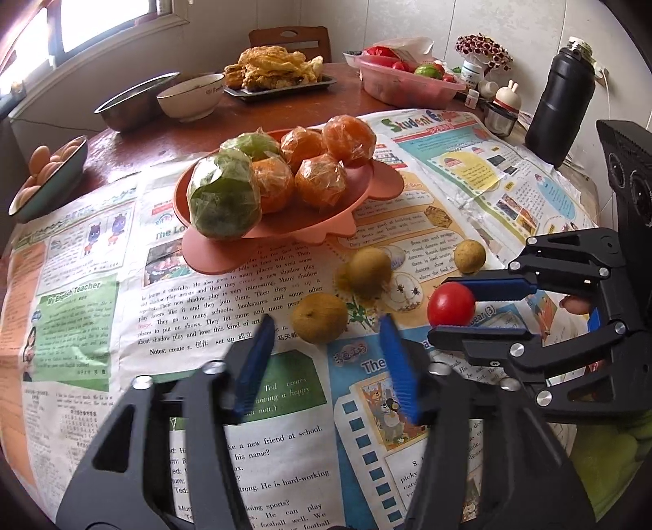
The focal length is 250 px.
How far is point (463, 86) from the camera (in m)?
0.301
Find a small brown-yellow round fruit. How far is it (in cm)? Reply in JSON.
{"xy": [320, 317], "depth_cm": 11.4}
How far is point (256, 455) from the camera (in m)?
0.090
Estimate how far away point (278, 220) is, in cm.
17.4
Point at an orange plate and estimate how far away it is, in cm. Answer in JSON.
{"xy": [370, 179], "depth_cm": 17.4}
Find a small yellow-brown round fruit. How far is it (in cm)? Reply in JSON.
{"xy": [469, 256], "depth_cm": 14.7}
